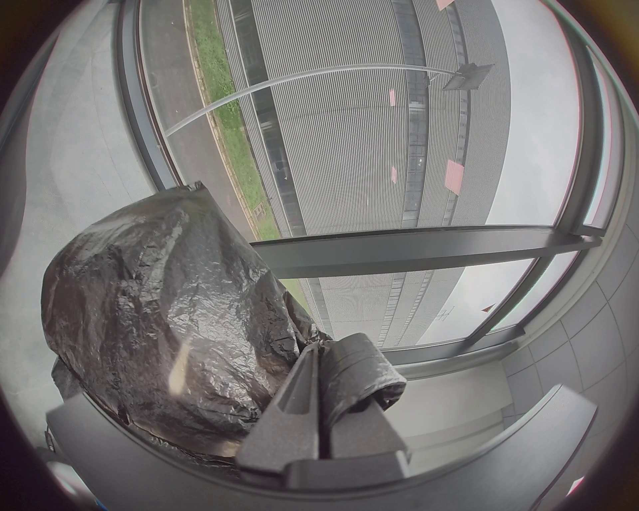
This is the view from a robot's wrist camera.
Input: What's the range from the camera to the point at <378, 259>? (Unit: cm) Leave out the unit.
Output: 55.2
